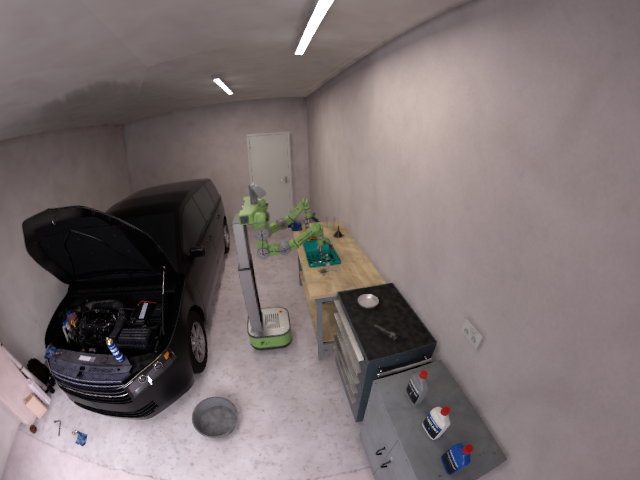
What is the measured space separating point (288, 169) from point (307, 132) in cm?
90.8

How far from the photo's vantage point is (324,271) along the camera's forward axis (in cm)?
226.0

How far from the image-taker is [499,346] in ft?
2.816

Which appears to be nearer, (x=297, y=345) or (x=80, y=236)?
(x=80, y=236)

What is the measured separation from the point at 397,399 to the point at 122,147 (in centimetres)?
642.5

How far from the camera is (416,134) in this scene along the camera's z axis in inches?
54.03

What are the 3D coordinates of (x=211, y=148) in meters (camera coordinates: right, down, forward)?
(-2.309, -1.947, 4.865)

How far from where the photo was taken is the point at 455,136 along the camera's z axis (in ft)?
3.419

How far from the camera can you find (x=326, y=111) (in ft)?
11.130

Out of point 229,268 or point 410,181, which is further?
point 229,268

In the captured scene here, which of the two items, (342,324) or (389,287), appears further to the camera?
(389,287)

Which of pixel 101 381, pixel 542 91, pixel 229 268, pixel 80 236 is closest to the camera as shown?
pixel 542 91

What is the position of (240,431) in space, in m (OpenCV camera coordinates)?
(-0.660, 1.590, 1.633)

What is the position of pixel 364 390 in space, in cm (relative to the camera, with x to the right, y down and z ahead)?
(28.2, 95.5, 141.2)

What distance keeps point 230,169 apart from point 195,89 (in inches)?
98.83

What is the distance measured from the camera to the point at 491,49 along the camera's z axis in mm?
659

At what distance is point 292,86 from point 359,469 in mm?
4657

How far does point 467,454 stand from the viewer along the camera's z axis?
2.019 ft

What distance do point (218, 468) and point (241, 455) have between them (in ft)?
0.744

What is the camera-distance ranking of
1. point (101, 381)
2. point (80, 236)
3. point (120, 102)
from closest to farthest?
point (101, 381) → point (80, 236) → point (120, 102)

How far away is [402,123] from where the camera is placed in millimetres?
1503

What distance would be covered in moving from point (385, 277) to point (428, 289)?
653 mm

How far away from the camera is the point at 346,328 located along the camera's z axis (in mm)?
1577
